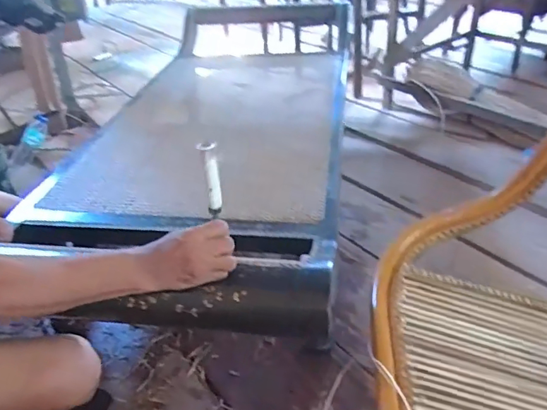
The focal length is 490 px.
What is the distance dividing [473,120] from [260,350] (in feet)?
4.757

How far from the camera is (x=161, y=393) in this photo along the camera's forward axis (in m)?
1.108

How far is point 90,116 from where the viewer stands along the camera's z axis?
2542 millimetres

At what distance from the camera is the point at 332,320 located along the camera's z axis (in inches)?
50.37

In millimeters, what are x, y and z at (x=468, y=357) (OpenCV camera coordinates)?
(305, 239, 761)

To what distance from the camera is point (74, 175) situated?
129.3cm

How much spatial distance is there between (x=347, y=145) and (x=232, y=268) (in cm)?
155.1

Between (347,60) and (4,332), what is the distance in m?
1.790

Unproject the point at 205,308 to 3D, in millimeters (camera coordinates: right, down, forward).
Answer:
(-98, 149, 702)

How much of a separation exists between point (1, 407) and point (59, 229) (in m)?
0.491

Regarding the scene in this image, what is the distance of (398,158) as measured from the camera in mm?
2079

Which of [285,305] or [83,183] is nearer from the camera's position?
[285,305]

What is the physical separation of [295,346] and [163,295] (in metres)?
0.555

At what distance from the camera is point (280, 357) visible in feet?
3.887

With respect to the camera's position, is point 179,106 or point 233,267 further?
point 179,106

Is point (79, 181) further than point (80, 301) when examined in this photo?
Yes

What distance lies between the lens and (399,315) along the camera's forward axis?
0.730 m

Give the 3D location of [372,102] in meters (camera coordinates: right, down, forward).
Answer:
(0.540, -0.561, 2.665)

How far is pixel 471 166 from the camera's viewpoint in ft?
5.950

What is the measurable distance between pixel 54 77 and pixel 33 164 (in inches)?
17.42

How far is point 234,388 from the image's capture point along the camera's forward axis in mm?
1170

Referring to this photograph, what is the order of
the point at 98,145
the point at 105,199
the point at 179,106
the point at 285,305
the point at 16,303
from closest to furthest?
the point at 16,303 < the point at 285,305 < the point at 105,199 < the point at 98,145 < the point at 179,106

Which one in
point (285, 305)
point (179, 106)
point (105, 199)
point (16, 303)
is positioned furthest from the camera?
point (179, 106)
